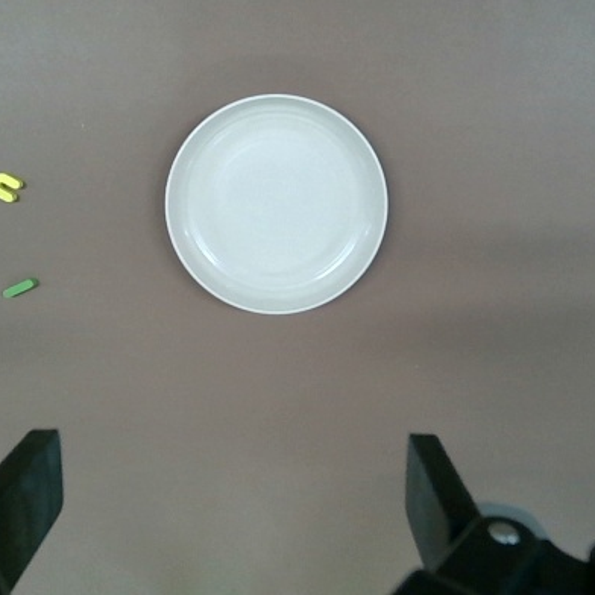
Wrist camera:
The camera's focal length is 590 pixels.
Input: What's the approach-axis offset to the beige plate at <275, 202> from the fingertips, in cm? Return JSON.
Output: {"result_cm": 38.7}
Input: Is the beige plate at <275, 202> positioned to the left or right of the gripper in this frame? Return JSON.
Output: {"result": "right"}
